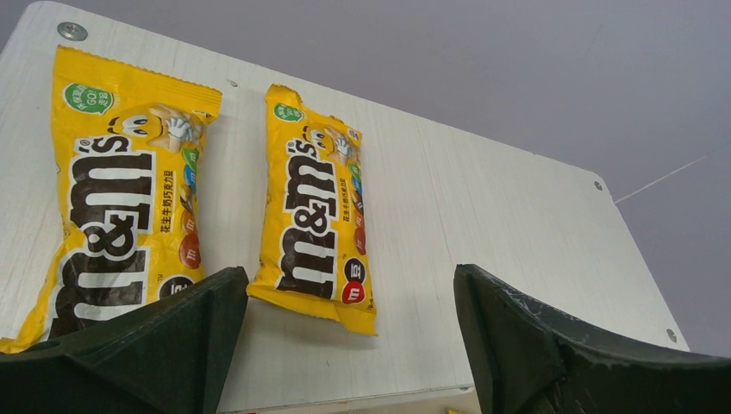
Input: left or right of the jaws: the packet located at [313, 275]
Output: Left
Input: Estimate the distance from the camera to the packet located at [313, 275]. Roughly is fine.
Output: 16 centimeters
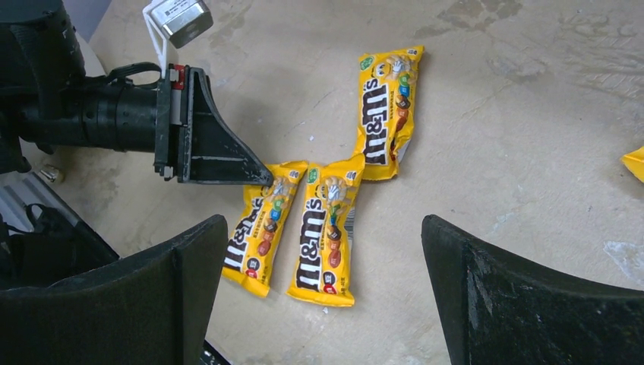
Input: left or right of the jaws: the packet located at [254, 241]
Output: Left
Input: Estimate the distance from the camera to the packet located at [254, 241]. Roughly is fine.
Output: 31 centimeters
